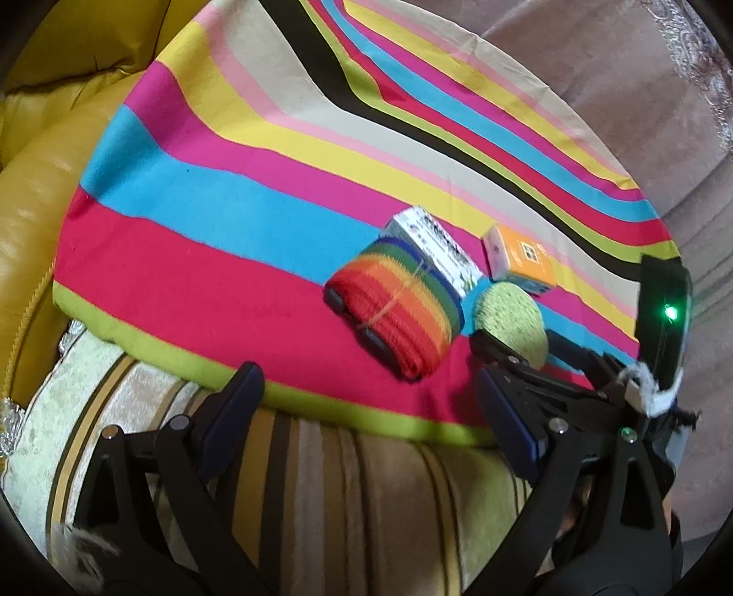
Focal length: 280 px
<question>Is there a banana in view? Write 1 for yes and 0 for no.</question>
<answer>0</answer>
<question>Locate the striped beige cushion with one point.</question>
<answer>(321, 495)</answer>
